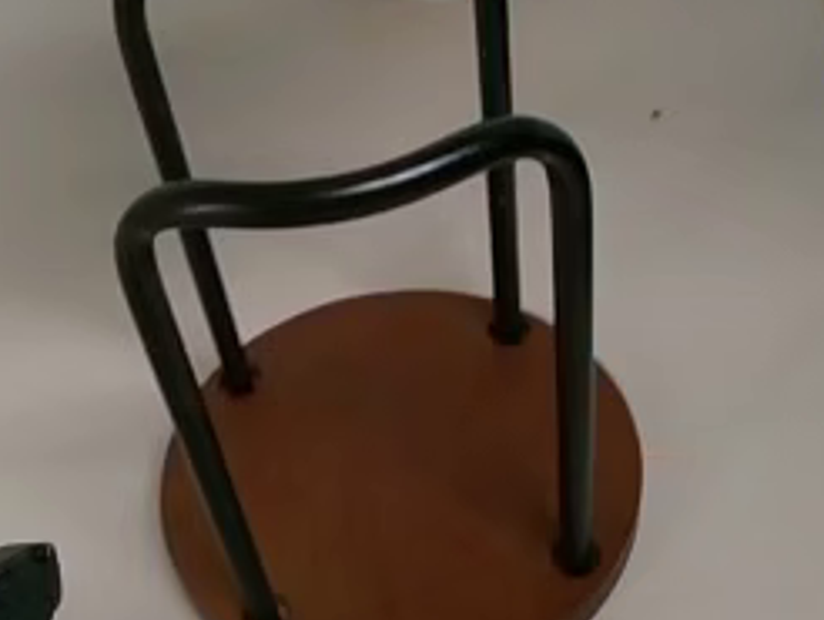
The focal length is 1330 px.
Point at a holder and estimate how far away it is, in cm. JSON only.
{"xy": [386, 413], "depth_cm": 27.8}
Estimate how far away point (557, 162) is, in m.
0.175
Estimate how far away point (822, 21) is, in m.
0.354
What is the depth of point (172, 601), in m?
0.263
